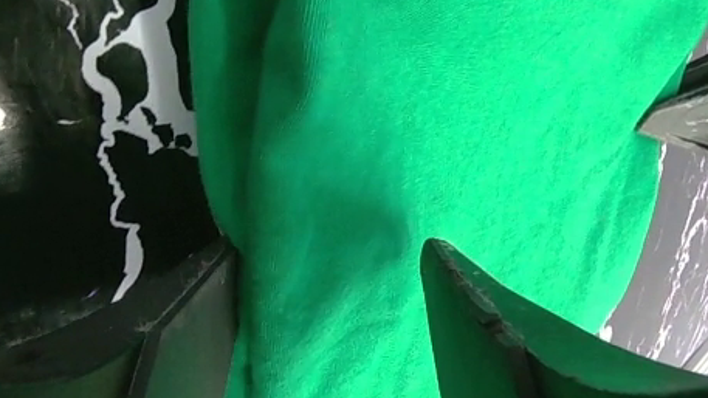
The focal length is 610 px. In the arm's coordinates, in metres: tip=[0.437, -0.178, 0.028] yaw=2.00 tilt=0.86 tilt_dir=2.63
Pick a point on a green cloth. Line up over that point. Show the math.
Green cloth: pixel (434, 51)
Spot straight below the gripper: (327, 255)
Error right in the image ≈ 0.031 m
Error up in the image ≈ 0.047 m
Image right, in the arm's axes = (cos(yaw), sin(yaw)) = (cos(2.00), sin(2.00)) = (-0.416, 0.909)
Image up, in the arm's axes = (-sin(yaw), cos(yaw)) = (-0.909, -0.416)
Move = error right × image right + error up × image up = 0.031 × (-0.416, 0.909) + 0.047 × (-0.909, -0.416) = (-0.056, 0.009) m
Goal = tip + move = (0.437, -0.178) + (-0.056, 0.009) = (0.381, -0.169) m
Distance to move = √((-0.056)² + 0.009²) = 0.057 m
Lined up to begin with (within 0.02 m)? 0.057 ≥ 0.02, so no
